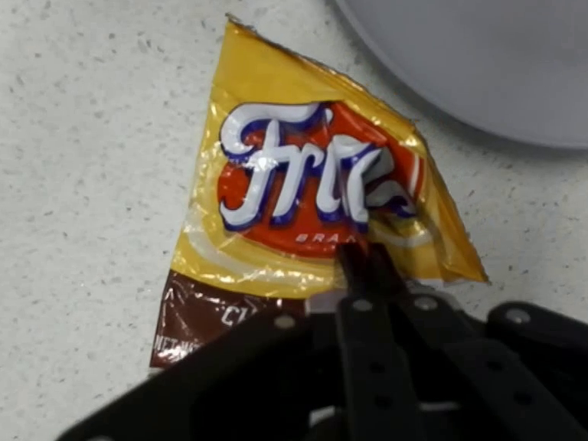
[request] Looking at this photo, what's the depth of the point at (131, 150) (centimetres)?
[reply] About 22 centimetres from the camera.
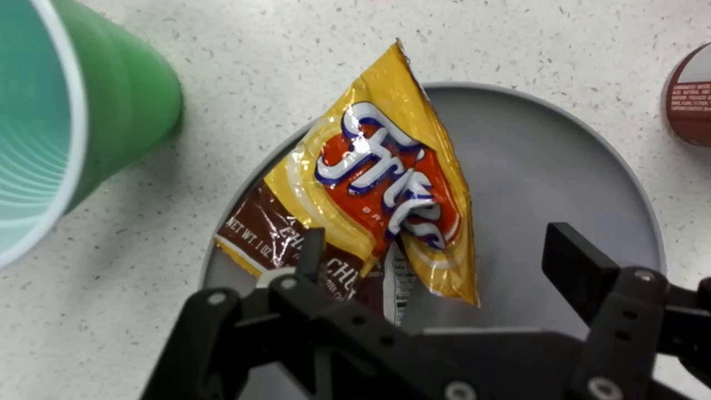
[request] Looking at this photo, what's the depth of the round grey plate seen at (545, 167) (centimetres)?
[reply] About 22 centimetres from the camera.
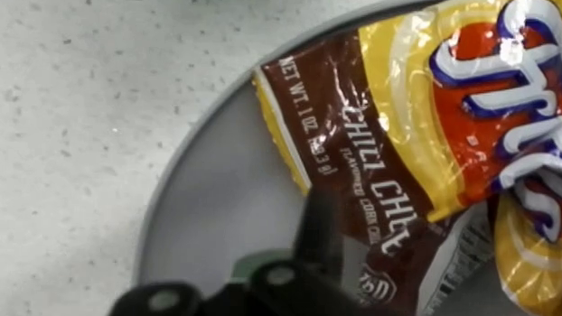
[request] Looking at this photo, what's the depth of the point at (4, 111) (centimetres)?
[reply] About 27 centimetres from the camera.
